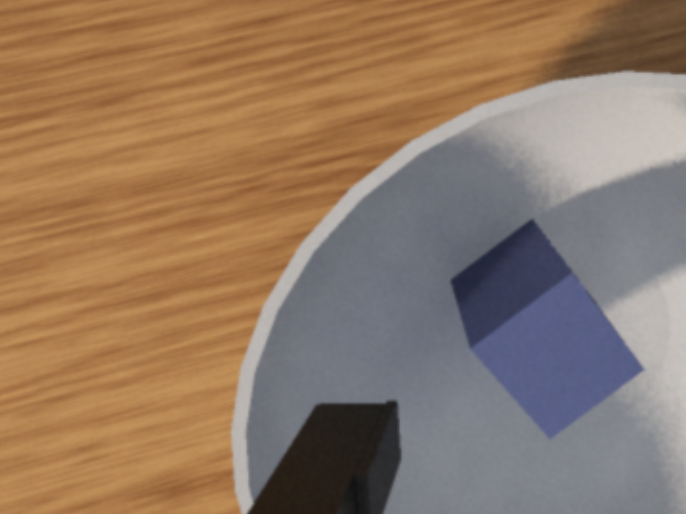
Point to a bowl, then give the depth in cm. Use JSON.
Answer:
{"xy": [664, 469], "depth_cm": 23.1}

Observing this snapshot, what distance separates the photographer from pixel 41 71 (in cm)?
20.6

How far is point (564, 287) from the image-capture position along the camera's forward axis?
0.553ft

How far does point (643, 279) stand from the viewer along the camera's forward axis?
0.216m

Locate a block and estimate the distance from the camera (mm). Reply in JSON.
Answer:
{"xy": [541, 331], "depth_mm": 173}

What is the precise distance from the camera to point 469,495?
23.6 cm

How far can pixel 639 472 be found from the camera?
9.22 inches
